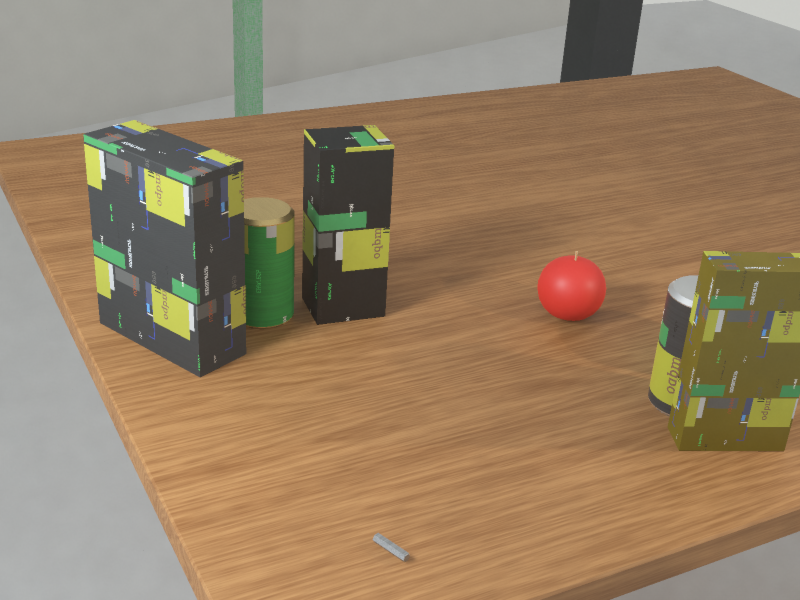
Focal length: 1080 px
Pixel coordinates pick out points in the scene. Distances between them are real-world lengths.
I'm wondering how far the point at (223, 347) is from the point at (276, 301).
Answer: 88 mm.
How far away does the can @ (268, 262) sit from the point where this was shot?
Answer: 1068 mm.
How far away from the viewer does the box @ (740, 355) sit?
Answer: 911 mm.
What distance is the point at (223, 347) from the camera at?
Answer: 1031 mm.
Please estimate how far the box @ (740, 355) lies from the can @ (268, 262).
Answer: 454 mm.
